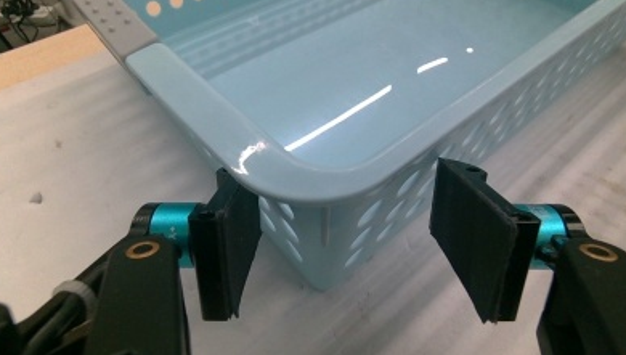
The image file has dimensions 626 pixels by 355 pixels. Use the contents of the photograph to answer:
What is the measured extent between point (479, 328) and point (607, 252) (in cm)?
7.4

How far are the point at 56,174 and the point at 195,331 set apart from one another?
4.23 inches

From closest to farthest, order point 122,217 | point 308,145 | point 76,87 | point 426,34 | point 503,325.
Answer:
point 503,325 < point 122,217 < point 308,145 < point 76,87 < point 426,34

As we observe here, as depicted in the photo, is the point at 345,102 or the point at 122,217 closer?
the point at 122,217

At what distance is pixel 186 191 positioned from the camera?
16.2 centimetres

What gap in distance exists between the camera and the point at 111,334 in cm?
4.9

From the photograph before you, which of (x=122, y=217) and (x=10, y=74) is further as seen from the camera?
(x=10, y=74)

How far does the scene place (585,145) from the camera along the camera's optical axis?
18.1 centimetres

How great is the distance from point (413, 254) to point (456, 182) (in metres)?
0.062

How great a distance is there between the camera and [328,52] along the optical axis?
223 millimetres

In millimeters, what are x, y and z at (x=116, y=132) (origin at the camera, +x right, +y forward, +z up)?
(-104, 184, 24)

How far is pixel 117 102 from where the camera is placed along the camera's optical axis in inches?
7.79

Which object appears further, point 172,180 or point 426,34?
point 426,34

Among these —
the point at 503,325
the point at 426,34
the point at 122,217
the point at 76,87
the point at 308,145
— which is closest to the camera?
the point at 503,325

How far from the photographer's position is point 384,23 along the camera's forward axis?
243mm

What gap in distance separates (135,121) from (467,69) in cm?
19.6

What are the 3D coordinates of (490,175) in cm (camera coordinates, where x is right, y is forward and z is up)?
(8.7, 16.9, 0.1)

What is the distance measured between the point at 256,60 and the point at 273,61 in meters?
0.011

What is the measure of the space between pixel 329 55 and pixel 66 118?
0.155 metres

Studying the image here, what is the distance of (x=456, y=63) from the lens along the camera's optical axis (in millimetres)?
218

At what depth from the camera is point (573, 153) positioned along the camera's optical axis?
0.178 meters

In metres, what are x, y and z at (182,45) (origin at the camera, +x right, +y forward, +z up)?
(-0.085, 0.227, 0.085)

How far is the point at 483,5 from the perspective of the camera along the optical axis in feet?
0.852
